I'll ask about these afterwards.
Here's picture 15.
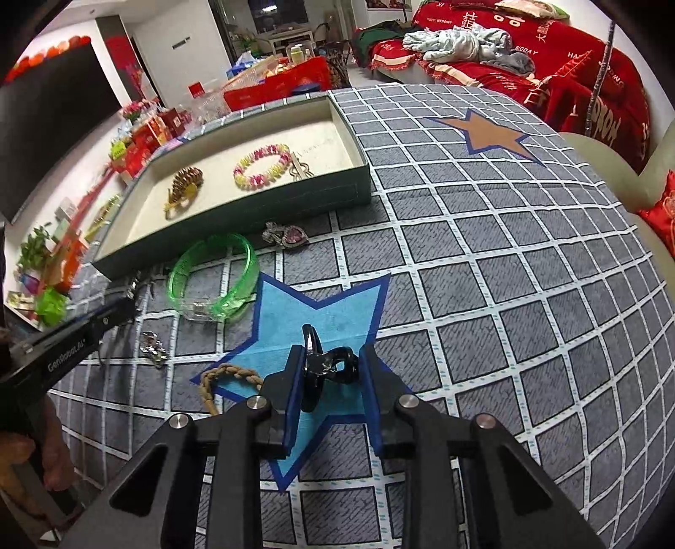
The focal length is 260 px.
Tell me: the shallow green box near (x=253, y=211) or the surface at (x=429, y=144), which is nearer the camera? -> shallow green box near (x=253, y=211)
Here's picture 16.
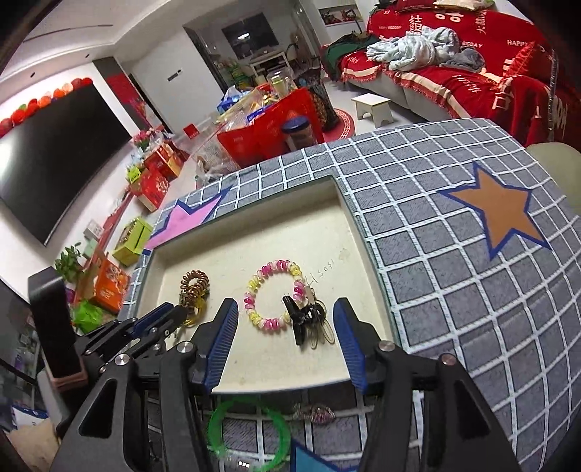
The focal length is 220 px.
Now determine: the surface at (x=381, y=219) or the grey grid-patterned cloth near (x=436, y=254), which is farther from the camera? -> surface at (x=381, y=219)
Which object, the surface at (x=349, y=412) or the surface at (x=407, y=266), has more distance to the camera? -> surface at (x=407, y=266)
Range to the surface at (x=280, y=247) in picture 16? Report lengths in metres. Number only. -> 0.251
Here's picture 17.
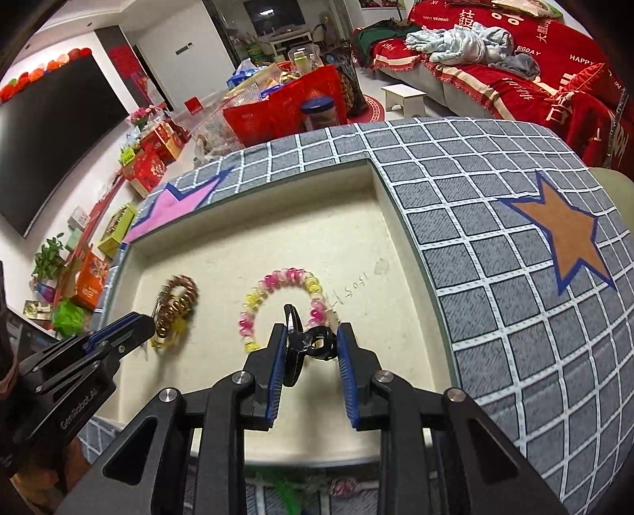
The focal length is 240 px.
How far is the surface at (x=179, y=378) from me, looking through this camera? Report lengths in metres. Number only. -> 0.162
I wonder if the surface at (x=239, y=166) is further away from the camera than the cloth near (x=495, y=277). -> yes
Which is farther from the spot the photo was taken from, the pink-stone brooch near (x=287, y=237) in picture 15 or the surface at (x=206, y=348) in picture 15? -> pink-stone brooch near (x=287, y=237) in picture 15
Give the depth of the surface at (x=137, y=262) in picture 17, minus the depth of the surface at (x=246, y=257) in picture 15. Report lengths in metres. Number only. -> 0.058
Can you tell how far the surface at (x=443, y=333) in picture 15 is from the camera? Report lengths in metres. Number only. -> 0.133
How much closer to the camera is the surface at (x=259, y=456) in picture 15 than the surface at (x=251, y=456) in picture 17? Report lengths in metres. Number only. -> 0.058
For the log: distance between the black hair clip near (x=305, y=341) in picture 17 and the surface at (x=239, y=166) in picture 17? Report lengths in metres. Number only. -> 0.290
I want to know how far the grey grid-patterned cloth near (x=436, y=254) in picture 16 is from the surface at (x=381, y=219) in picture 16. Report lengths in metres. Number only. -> 0.072
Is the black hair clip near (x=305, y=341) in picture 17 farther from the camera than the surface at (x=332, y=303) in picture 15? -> no
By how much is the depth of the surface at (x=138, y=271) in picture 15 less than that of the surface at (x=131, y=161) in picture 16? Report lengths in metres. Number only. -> 1.942
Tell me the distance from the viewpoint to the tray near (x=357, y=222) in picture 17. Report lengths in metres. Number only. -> 0.197
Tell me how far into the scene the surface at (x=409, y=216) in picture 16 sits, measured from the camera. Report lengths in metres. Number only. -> 0.211
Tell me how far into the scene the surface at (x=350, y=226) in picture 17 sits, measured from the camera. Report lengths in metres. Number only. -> 0.197
